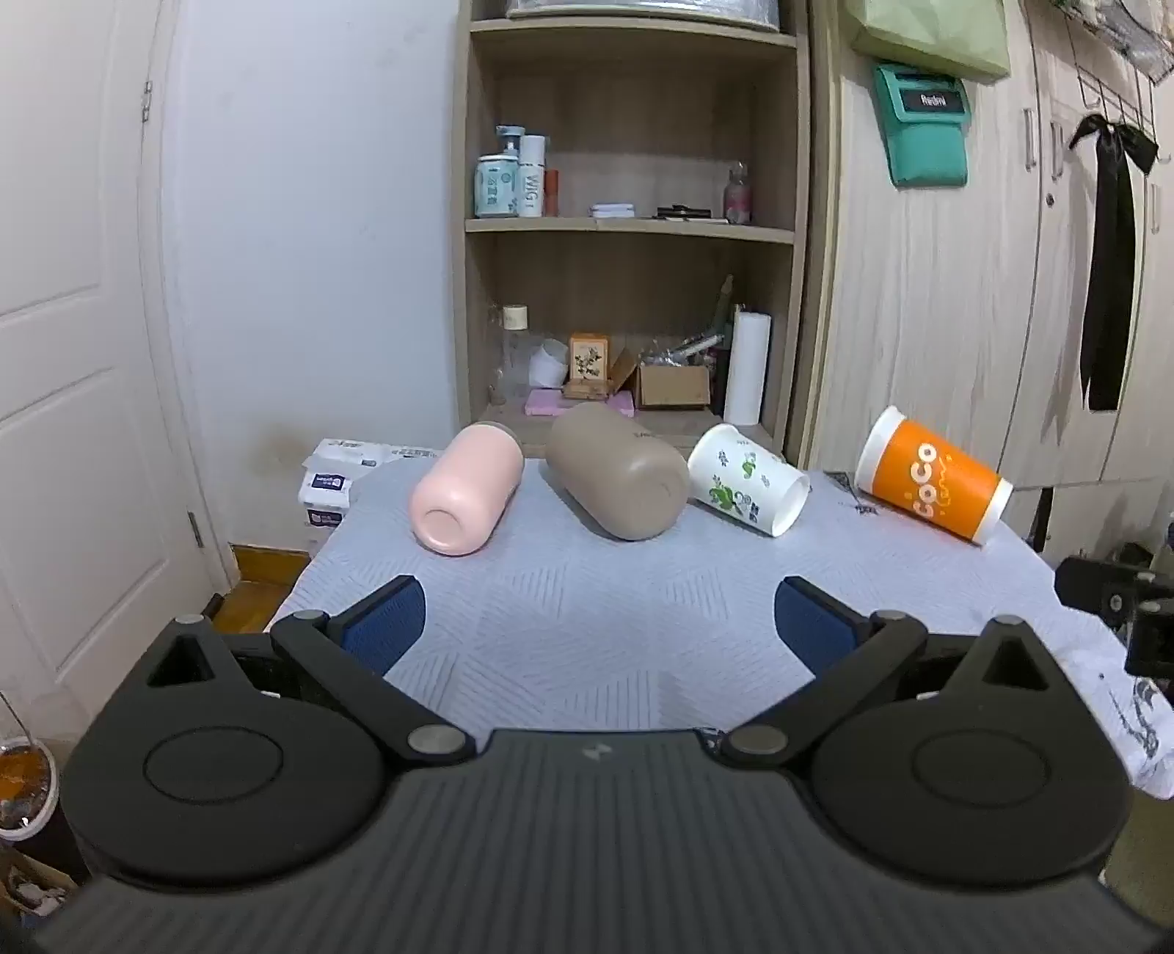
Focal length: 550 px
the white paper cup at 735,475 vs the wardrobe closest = the white paper cup
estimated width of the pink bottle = 58 mm
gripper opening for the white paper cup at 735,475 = 59 mm
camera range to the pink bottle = 352 mm
